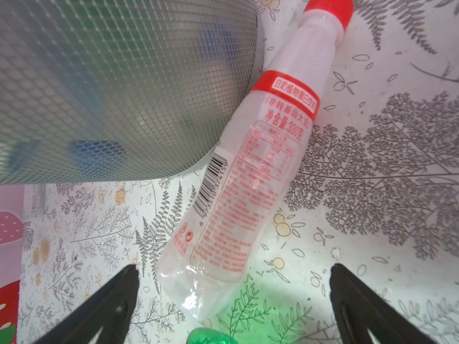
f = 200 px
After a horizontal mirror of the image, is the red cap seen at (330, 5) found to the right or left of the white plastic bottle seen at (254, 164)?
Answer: Left.
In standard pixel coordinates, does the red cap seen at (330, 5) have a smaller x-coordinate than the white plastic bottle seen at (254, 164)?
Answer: No.
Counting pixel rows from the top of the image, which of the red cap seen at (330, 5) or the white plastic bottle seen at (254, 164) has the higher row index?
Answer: The white plastic bottle.
